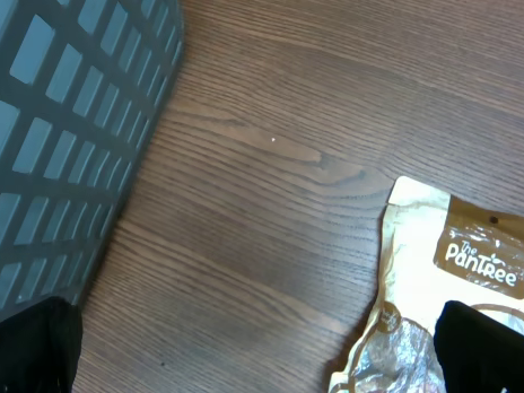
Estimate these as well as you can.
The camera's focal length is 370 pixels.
If I want the fingers aimed exactly at the grey lattice basket at (32,67), how do I shift them without going forward in cm? Round it.
Roughly 9 cm to the left and 5 cm up.
State the distance between the gripper fingertips and the beige snack pouch at (466,253). (in cm) Round it.
About 24 cm straight-line.
Would moving the gripper 10 cm in its pointing direction leave it still before the grey lattice basket at (32,67)?
no
